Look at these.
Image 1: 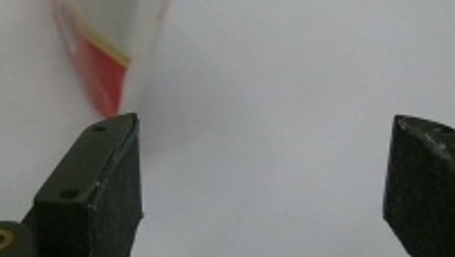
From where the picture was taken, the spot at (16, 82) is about 21 cm away.
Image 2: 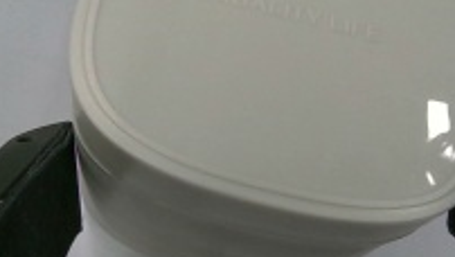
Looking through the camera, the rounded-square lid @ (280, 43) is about 8 cm away.
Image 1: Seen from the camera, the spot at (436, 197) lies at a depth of 9 cm.
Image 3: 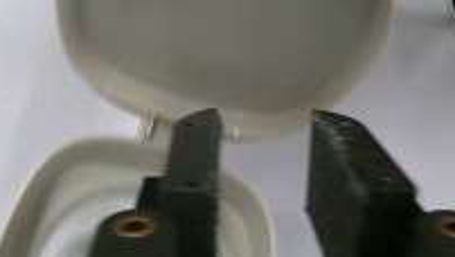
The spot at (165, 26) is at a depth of 12 cm.
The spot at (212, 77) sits 14 cm from the camera.
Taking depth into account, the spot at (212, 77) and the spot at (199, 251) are 7 cm apart.
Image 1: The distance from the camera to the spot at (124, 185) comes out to 9 cm.
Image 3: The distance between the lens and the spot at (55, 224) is 15 cm.
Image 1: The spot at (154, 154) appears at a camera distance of 21 cm.
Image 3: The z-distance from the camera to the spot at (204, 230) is 8 cm.
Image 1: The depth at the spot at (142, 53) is 15 cm.
